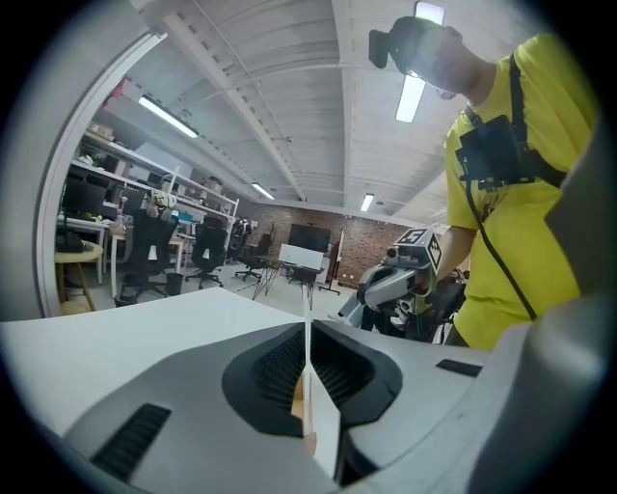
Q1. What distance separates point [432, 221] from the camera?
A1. Around 388 centimeters.

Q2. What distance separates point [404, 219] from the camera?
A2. Around 451 centimeters.

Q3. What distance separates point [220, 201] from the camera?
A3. Around 367 centimeters.

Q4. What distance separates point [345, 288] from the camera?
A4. Around 451 centimeters.

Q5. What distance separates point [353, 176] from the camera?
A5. Around 314 centimeters.

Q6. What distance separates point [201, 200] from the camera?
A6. Around 301 centimeters.

